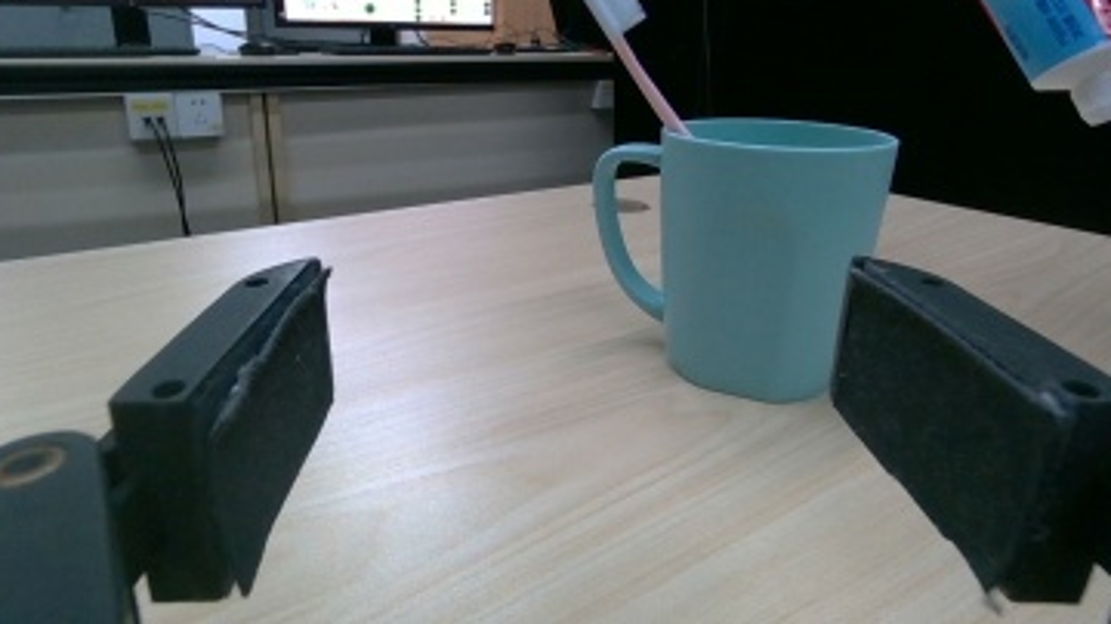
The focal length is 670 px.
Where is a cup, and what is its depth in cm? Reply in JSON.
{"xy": [773, 183], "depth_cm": 23.0}
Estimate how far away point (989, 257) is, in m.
0.44
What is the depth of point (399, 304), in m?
0.36
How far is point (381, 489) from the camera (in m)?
0.21
